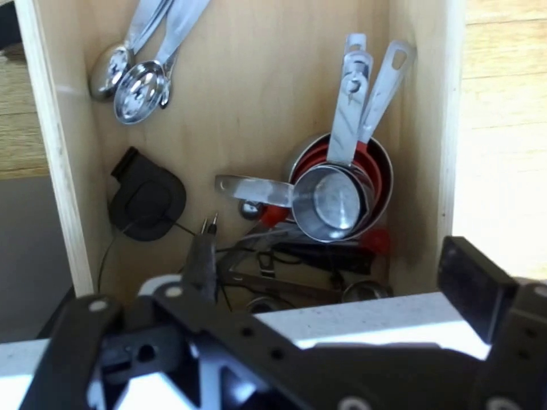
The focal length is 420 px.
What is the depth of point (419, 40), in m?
0.295
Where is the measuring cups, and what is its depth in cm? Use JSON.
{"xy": [333, 200], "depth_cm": 30.6}
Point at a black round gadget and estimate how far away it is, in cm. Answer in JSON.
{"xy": [147, 197], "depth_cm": 34.3}
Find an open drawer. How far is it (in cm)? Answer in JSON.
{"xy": [61, 145], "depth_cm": 25.4}
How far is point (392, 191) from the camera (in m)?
0.364
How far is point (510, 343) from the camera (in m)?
0.088
